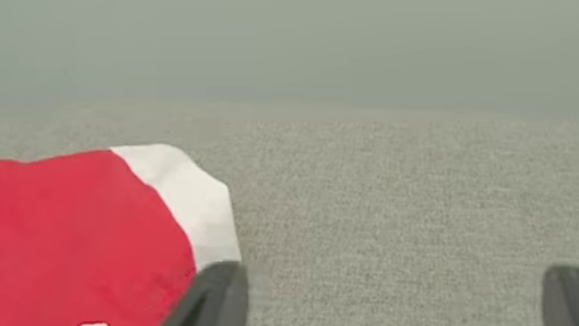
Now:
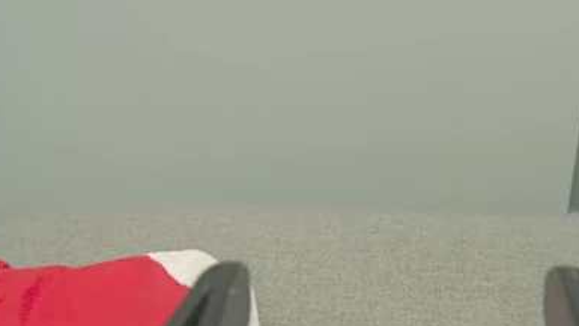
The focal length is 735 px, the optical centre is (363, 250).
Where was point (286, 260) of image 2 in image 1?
[274, 159]
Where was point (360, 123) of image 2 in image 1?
[365, 12]
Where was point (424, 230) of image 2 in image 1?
[434, 128]
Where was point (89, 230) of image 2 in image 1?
[55, 123]
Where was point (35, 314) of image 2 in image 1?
out of view
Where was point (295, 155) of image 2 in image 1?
[294, 47]
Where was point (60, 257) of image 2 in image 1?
[20, 152]
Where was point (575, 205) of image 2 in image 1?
out of view
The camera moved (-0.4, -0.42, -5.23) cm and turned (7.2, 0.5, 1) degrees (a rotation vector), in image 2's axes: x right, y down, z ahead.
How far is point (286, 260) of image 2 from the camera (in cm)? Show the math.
Same point in image 1: (274, 159)
Lens distortion: small
Without the rotation = (274, 159) rotated by (-7.2, -0.5, -1) degrees = (267, 253)
Disparity in x = 267 - 286 = -19 px
Pixels from centre = 267 - 363 = -96 px
Depth = (focal length * move right - pixels from centre * move ahead) / disparity = (735 * (-0.4) - (-96) * (-5.23)) / (-19) = (-294 - 502.08) / (-19) = -796.08 / (-19) = 41.9 cm
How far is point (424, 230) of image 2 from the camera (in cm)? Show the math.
Same point in image 1: (434, 128)
Lens distortion: small
Without the rotation = (434, 128) rotated by (-7.2, -0.5, -1) degrees = (425, 220)
Disparity in y = 220 - 230 = -10 px
Pixels from centre = 220 - 250 = -30 px
Depth = (focal length * move down - pixels from centre * move ahead) / disparity = (735 * (-0.42) - (-30) * (-5.23)) / (-10) = (-308.7 - 156.9) / (-10) = -465.6 / (-10) = 46.6 cm
